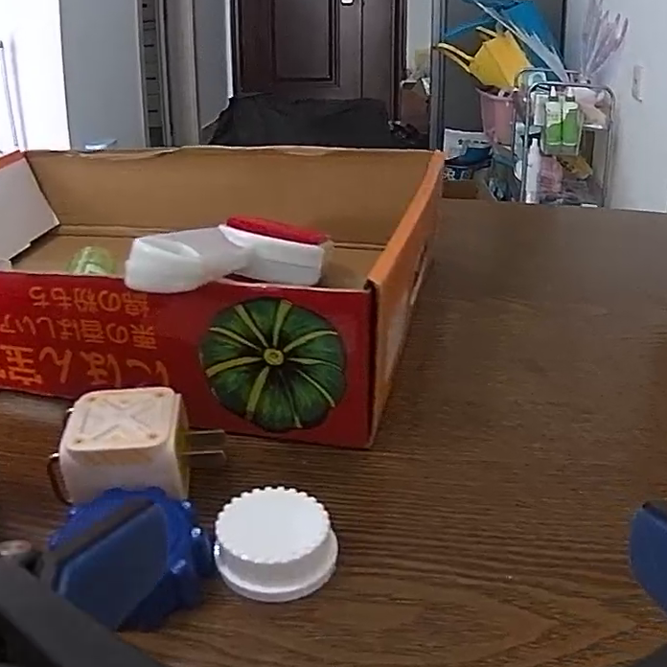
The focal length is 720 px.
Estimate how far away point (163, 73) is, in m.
3.556
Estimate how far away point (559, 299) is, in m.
0.419
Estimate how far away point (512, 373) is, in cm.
33.9
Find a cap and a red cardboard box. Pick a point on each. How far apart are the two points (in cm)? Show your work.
Cap: pixel (274, 540), depth ≈ 21.4 cm
Red cardboard box: pixel (258, 357), depth ≈ 26.6 cm
Difference across the image ≈ 5.7 cm
Depth difference = 26.6 - 21.4 = 5.2 cm
Distance = √(difference across the image² + depth difference²) = √(5.7² + 5.2²) = 7.7 cm
